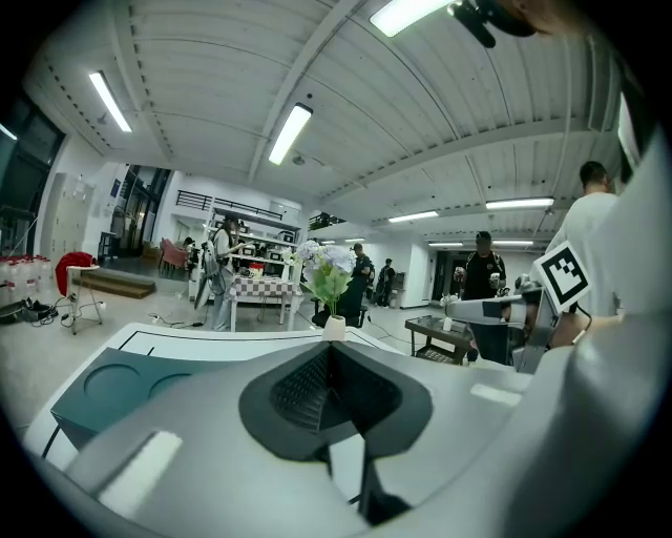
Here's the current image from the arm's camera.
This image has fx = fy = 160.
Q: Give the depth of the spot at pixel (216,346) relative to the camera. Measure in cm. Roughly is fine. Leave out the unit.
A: 33
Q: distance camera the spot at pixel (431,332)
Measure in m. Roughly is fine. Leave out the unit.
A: 1.19
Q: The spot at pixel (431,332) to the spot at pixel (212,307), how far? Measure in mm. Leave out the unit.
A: 3257
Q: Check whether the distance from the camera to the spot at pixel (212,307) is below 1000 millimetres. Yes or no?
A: no
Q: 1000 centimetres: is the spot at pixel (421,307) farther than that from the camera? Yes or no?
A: no
